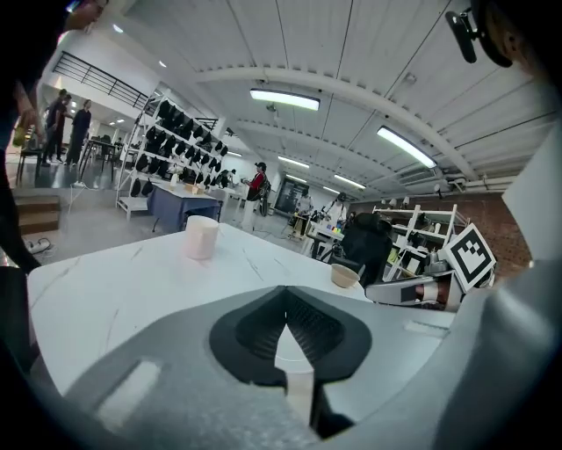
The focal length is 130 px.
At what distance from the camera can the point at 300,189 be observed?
5084 millimetres

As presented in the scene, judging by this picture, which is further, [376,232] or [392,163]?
[392,163]

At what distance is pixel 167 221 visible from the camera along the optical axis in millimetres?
1280

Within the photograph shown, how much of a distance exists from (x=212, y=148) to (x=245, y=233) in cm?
318.3

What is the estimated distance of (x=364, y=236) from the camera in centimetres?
118.9

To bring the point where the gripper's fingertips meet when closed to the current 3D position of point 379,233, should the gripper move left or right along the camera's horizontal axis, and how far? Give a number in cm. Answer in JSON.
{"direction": "right", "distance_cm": 88.2}

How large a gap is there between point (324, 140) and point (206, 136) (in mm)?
2819

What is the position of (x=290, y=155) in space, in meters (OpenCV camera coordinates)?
(0.265, -2.506, 4.753)

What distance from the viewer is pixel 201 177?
254.5cm

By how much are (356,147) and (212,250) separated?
371.1 centimetres

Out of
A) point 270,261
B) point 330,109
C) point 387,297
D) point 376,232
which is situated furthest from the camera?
point 330,109

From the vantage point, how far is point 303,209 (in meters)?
4.111

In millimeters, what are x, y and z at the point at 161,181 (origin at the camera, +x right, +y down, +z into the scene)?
(-1762, -571, 1480)

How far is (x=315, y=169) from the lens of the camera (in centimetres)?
473.3

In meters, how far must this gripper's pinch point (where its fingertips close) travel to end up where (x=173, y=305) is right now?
0.201

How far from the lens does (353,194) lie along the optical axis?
4809 millimetres

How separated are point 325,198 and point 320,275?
4.757 m

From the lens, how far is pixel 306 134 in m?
3.170

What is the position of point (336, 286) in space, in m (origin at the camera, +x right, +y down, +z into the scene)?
(0.186, 0.230, 0.417)

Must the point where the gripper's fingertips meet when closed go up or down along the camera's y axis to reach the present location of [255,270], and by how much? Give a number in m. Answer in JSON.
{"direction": "down", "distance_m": 0.087}

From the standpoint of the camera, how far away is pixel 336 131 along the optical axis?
2.527 m

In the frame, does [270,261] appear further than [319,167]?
No

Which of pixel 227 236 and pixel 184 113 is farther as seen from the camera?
pixel 184 113

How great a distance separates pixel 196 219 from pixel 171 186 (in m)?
1.686

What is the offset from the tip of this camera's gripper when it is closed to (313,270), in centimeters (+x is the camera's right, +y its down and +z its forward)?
(10.9, 14.0, 38.7)

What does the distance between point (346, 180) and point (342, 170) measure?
503mm

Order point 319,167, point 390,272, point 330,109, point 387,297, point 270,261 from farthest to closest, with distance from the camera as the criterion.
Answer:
1. point 319,167
2. point 390,272
3. point 330,109
4. point 270,261
5. point 387,297
